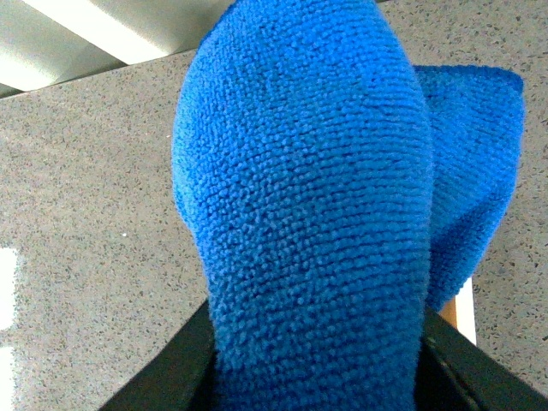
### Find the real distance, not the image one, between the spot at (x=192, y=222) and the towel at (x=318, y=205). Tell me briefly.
They're about 0.028 metres apart.

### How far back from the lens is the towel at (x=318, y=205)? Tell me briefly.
Close to 0.066 metres.

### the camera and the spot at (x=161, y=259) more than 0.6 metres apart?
no

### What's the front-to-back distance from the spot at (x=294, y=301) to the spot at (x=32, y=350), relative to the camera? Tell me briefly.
by 0.241 metres

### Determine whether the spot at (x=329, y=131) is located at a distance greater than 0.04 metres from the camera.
yes

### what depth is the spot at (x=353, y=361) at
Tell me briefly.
I'd estimate 0.060 metres.

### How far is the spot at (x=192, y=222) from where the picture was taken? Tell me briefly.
That's 0.076 metres.

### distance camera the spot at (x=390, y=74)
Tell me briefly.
It's 0.073 metres away.

